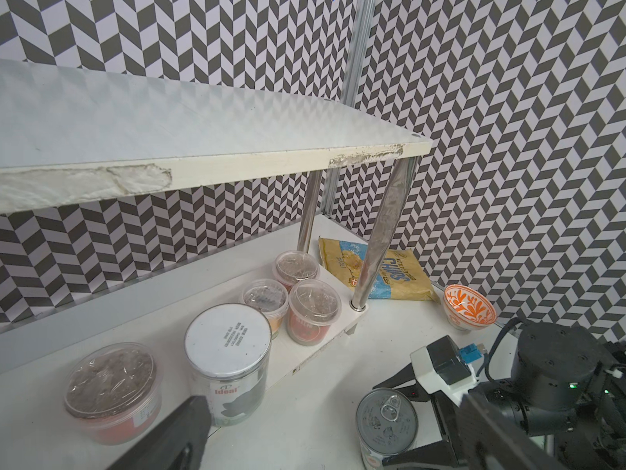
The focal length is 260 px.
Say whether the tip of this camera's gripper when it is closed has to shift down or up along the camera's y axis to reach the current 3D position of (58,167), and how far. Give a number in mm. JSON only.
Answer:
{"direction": "up", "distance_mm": 81}

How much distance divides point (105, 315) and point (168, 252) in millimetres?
159

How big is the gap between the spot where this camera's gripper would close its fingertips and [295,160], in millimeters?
150

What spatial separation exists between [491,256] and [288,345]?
548mm

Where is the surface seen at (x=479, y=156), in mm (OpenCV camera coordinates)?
(385, -169, 605)

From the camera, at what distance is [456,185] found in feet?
2.15

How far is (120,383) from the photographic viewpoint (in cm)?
25.1

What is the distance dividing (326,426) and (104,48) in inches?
22.54

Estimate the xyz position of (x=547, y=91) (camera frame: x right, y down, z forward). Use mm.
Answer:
(448, -258, 505)

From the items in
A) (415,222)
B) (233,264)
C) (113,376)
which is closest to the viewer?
(113,376)

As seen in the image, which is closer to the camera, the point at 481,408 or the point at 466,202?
the point at 481,408

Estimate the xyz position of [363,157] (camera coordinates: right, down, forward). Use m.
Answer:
(0.047, -0.065, 0.244)

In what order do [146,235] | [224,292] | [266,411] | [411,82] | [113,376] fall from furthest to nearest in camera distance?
[411,82] → [146,235] → [224,292] → [266,411] → [113,376]

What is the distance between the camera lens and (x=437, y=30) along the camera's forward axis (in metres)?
0.61

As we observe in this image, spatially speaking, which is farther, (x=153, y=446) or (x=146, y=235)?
(x=146, y=235)

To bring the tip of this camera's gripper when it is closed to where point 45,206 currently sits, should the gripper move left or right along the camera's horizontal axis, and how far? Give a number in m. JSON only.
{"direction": "left", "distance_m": 0.113}

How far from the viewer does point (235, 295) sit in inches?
17.85

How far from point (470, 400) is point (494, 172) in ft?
2.15

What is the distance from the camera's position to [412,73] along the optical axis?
0.67 meters

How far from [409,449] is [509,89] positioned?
25.20 inches

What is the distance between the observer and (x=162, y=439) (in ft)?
0.23

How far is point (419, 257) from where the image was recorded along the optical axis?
76.5cm

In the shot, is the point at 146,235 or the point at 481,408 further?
the point at 146,235

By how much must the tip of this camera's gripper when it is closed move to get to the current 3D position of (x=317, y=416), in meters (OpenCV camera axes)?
(0.004, 0.194, 0.279)

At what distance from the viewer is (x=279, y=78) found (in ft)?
1.98

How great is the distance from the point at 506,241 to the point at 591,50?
0.35 meters

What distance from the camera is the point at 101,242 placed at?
466 millimetres
